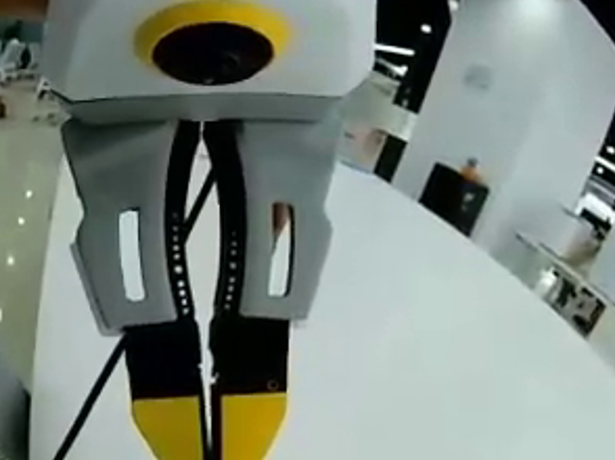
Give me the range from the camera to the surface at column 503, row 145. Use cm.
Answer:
The surface at column 503, row 145 sits about 250.5 centimeters away.
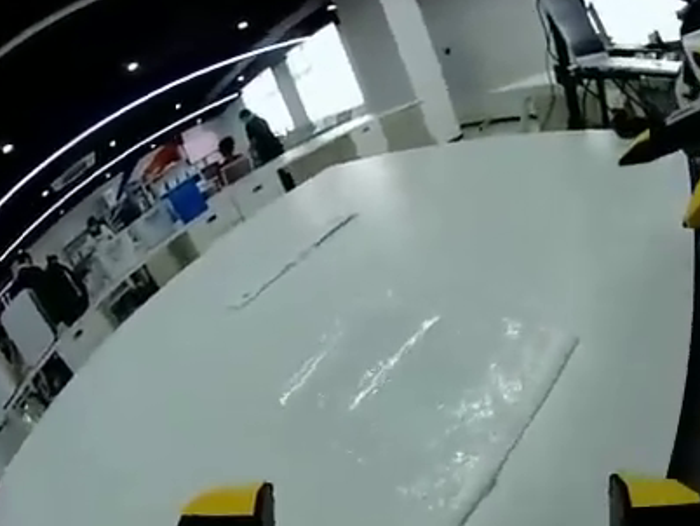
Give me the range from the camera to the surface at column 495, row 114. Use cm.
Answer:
The surface at column 495, row 114 sits about 441.4 centimeters away.
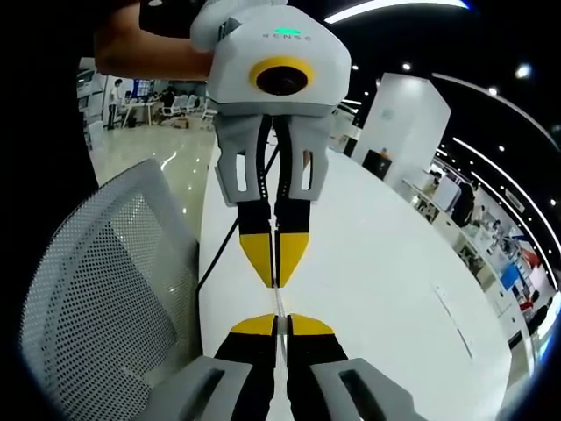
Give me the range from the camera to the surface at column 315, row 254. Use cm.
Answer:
The surface at column 315, row 254 sits about 36.3 centimeters away.
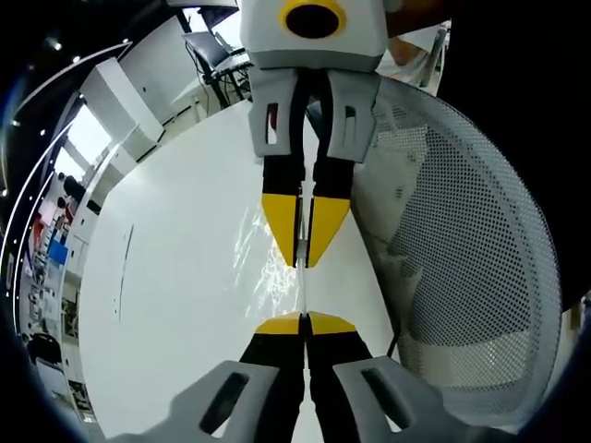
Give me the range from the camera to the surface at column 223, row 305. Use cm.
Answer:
The surface at column 223, row 305 sits about 25.3 centimeters away.
